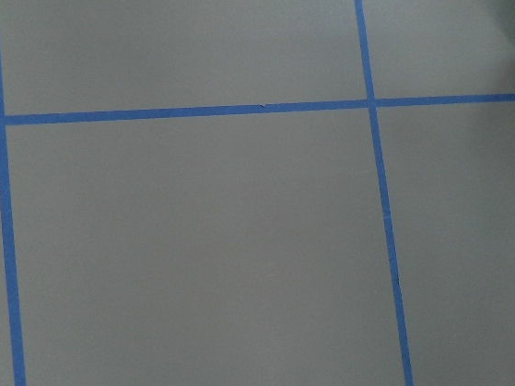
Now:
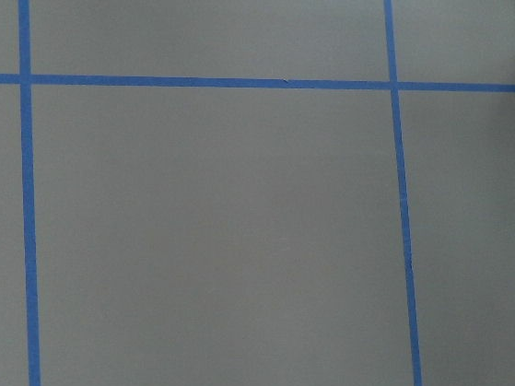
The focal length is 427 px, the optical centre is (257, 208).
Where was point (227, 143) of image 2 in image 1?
[206, 172]
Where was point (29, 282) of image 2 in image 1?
[13, 325]
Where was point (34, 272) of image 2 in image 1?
[18, 314]
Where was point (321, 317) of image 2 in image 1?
[311, 340]
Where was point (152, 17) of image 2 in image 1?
[125, 50]
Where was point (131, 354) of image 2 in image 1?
out of view
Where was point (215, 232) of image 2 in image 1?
[199, 262]
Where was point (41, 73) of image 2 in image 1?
[16, 114]
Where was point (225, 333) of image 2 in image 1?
[214, 364]
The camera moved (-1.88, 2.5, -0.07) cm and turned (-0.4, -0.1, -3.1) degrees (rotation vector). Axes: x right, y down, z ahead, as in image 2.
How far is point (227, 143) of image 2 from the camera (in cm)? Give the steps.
Same point in image 1: (206, 172)
Lens distortion: small
Without the rotation = (206, 172) rotated by (0.4, 0.1, 3.1) degrees = (209, 166)
Shift in y = 166 - 143 = 23 px
Pixels from centre = 166 - 208 = -42 px
Depth = (focal length * move down - pixels from centre * move ahead) / shift = (427 * 2.5 - (-42) * (-0.07)) / 23 = (1067.5 - 2.94) / 23 = 1064.56 / 23 = 46.3 cm
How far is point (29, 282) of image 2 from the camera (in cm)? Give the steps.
Same point in image 1: (13, 325)
Lens distortion: small
Without the rotation = (13, 325) rotated by (0.4, 0.1, 3.1) degrees = (9, 308)
Shift in y = 308 - 282 = 26 px
Pixels from centre = 308 - 208 = 100 px
Depth = (focal length * move down - pixels from centre * move ahead) / shift = (427 * 2.5 - 100 * (-0.07)) / 26 = (1067.5 - (-7)) / 26 = 1074.5 / 26 = 41.3 cm
